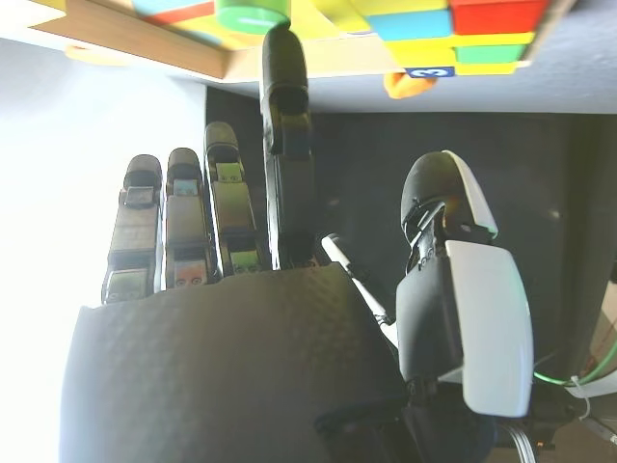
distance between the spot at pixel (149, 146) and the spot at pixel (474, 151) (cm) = 55.2
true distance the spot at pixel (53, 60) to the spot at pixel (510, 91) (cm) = 52.6
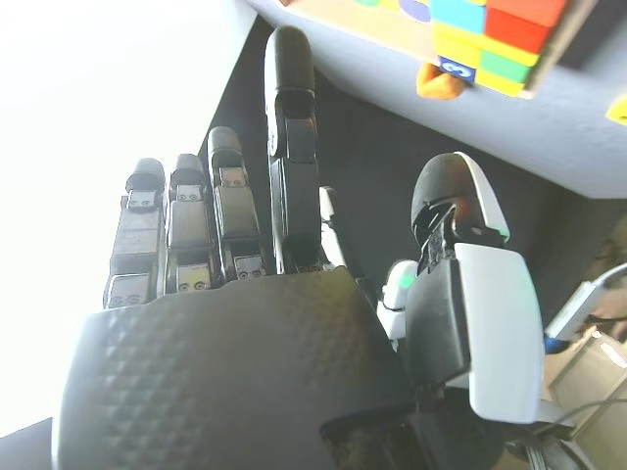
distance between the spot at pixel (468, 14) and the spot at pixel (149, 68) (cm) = 38.7
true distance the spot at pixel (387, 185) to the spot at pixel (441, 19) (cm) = 53.0
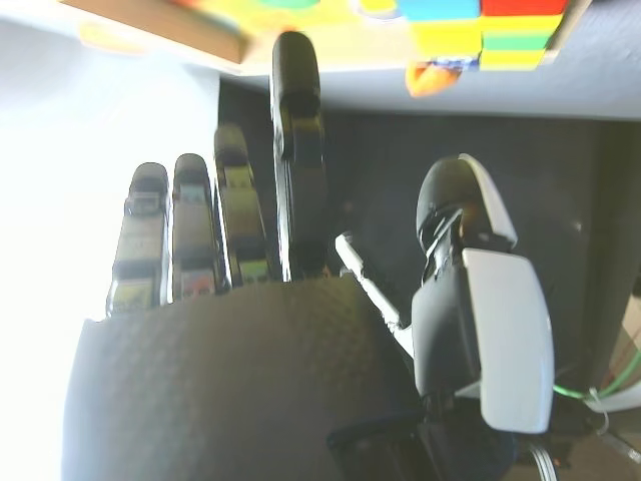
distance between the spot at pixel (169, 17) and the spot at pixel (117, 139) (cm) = 21.5
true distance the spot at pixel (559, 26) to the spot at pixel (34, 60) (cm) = 41.7
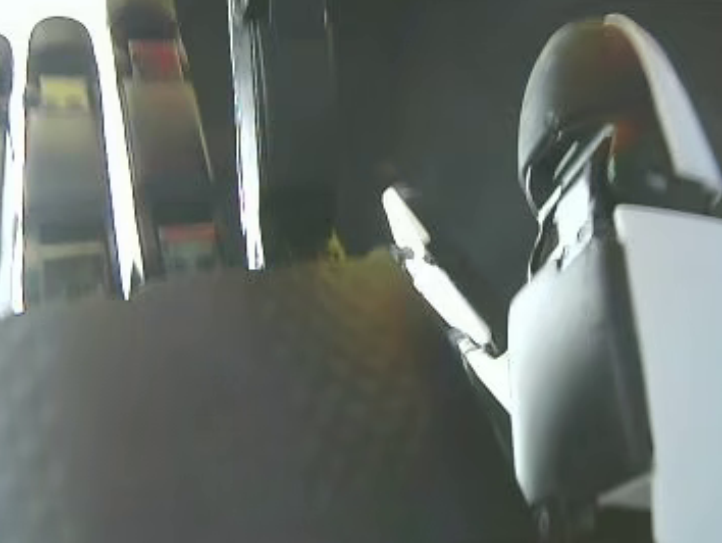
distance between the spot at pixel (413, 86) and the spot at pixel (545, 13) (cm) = 15.4
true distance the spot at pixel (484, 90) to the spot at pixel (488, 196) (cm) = 11.3
